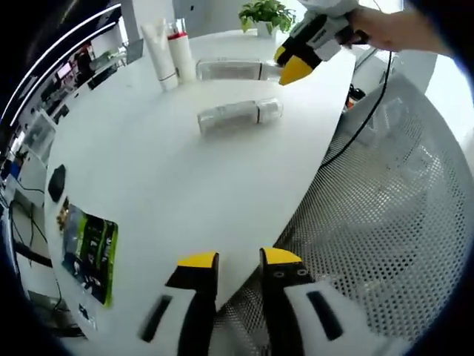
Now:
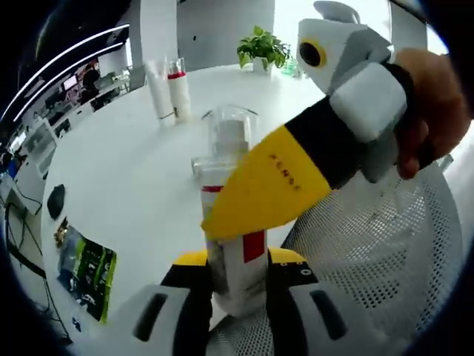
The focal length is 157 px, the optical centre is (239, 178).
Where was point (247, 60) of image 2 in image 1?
[250, 25]
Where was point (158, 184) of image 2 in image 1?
[161, 145]
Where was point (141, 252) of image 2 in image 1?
[144, 221]
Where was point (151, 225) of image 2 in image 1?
[155, 189]
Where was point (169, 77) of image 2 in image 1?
[169, 38]
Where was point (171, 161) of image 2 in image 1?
[175, 120]
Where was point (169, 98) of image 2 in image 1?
[169, 58]
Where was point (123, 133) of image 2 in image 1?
[122, 102]
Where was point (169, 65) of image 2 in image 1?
[169, 26]
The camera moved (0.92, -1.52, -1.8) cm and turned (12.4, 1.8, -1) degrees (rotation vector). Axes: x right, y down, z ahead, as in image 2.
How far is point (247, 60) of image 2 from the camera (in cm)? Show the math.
Same point in image 1: (250, 25)
Lens distortion: too large to triangulate
Depth by eye ≈ 93.7 cm
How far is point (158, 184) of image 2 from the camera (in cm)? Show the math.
Same point in image 1: (161, 145)
Lens distortion: too large to triangulate
Depth by eye ≈ 22.9 cm
